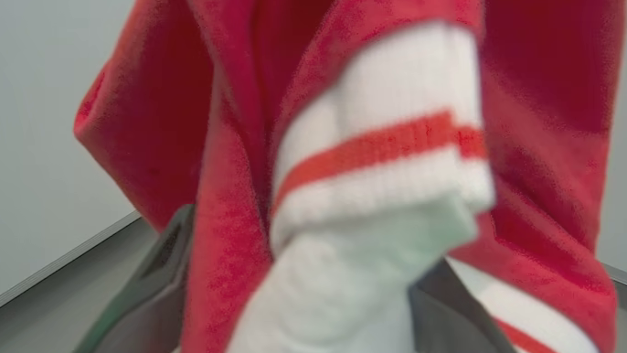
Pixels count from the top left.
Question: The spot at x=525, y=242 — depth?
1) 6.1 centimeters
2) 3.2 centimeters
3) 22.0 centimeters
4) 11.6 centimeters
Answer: 4)

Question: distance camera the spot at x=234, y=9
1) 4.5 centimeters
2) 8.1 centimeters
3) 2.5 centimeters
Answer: 2)

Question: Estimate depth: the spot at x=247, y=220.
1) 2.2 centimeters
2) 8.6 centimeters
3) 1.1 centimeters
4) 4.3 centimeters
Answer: 2)

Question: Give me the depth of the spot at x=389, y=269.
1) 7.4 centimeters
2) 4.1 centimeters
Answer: 1)

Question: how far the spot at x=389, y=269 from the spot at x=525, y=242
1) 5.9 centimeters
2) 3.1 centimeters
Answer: 1)

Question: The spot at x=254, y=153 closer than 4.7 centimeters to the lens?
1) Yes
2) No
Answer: 2)

